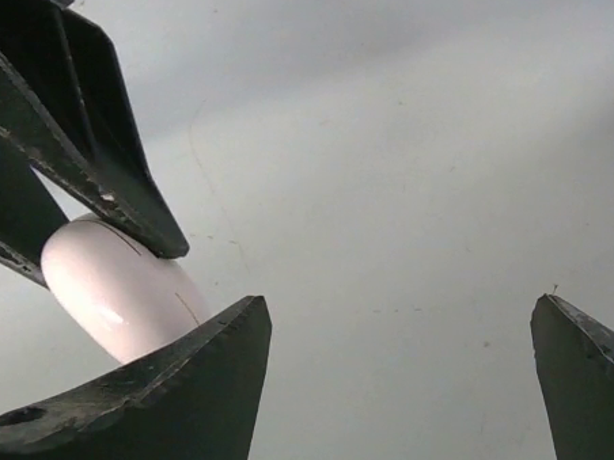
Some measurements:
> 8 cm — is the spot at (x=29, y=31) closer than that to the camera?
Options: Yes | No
No
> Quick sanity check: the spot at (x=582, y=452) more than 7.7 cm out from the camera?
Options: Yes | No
Yes
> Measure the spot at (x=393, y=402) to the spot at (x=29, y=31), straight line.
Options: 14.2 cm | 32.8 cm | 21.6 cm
32.8 cm
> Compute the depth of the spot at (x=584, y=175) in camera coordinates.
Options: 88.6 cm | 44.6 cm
44.6 cm
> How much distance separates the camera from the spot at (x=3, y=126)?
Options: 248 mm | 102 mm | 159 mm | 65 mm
159 mm
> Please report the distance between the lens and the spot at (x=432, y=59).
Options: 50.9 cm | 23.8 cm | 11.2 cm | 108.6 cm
50.9 cm
